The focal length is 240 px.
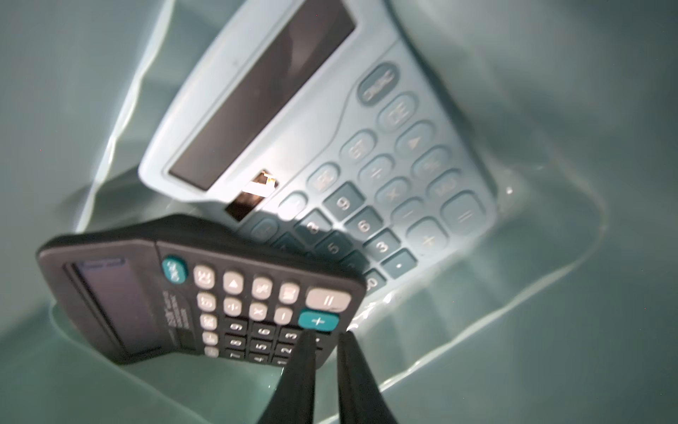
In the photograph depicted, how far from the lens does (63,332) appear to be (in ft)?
0.482

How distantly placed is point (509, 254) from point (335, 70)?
11.7 cm

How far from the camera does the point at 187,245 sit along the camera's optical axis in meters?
0.104

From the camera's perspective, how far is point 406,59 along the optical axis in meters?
0.093

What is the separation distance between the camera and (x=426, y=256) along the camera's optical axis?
135 millimetres

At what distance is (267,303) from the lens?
120 mm

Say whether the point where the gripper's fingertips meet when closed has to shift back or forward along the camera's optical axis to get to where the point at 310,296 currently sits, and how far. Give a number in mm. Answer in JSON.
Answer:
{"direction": "forward", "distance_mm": 22}

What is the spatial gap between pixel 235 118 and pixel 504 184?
0.130m

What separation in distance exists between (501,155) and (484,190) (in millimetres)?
17

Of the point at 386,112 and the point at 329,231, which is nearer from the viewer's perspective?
the point at 386,112

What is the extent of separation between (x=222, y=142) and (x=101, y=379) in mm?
170

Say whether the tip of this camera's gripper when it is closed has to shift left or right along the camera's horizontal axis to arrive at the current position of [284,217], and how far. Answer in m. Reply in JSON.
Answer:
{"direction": "left", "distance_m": 0.024}

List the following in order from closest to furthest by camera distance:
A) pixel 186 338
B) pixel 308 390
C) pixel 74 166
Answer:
pixel 308 390
pixel 74 166
pixel 186 338

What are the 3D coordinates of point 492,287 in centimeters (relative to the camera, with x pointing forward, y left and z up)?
(12.1, -8.4, -3.8)

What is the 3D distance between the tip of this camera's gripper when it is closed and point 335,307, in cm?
2.8

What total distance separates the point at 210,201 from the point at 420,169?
0.104 m

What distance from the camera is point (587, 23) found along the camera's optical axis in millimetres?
83

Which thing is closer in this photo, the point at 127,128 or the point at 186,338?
the point at 127,128

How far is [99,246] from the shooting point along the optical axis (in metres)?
0.097

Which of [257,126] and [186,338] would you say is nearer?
[257,126]

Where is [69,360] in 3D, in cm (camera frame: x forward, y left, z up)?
(14.7, 16.0, -8.8)

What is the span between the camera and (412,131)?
0.104 metres

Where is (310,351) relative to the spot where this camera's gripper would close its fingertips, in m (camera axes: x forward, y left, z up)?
(-0.013, 0.007, 0.005)

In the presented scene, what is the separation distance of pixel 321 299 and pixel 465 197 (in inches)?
3.40

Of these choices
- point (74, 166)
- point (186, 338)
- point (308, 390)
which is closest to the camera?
point (308, 390)

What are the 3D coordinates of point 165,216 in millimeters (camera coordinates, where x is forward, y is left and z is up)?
(119, 81, -4)

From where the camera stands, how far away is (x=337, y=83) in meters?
0.096
